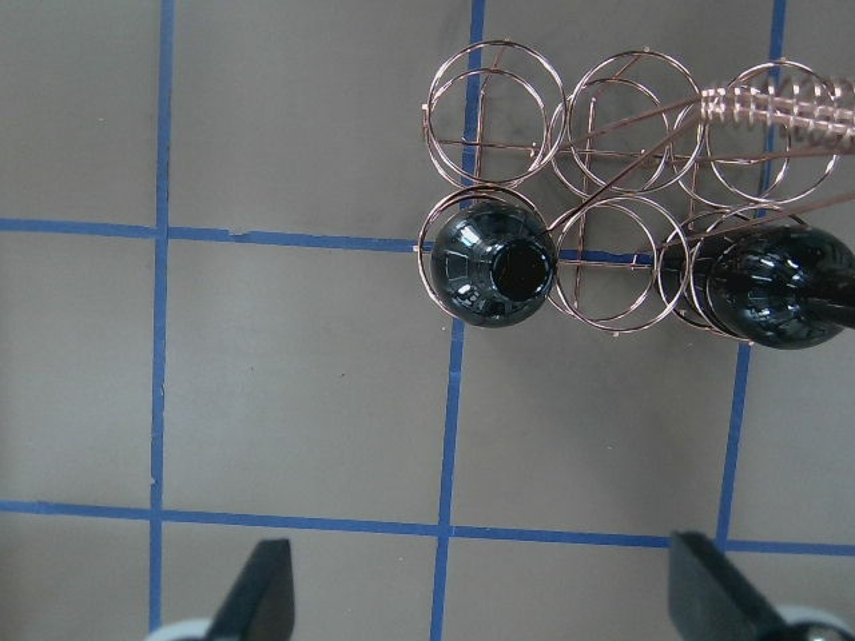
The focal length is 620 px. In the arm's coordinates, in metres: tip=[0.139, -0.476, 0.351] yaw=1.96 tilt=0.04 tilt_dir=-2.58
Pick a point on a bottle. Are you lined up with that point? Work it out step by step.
Bottle: at (494, 259)
Where the gripper would land: (449, 367)
Offset right in the picture ≈ 0.014 m
Offset up in the picture ≈ 0.079 m
Picture right, in the arm's axes = (cos(yaw), sin(yaw)) = (cos(1.96), sin(1.96)) = (-0.379, 0.925)
Picture up, in the arm's axes = (-sin(yaw), cos(yaw)) = (-0.925, -0.379)
Move = offset right × picture right + offset up × picture up = 0.014 × (-0.379, 0.925) + 0.079 × (-0.925, -0.379) = (-0.078, -0.017) m
Goal = tip + move = (0.139, -0.476) + (-0.078, -0.017) = (0.061, -0.493) m
Length of the move = √((-0.078)² + (-0.017)²) = 0.080 m
Lined up (within 0.02 m)? 0.080 ≥ 0.02, so no
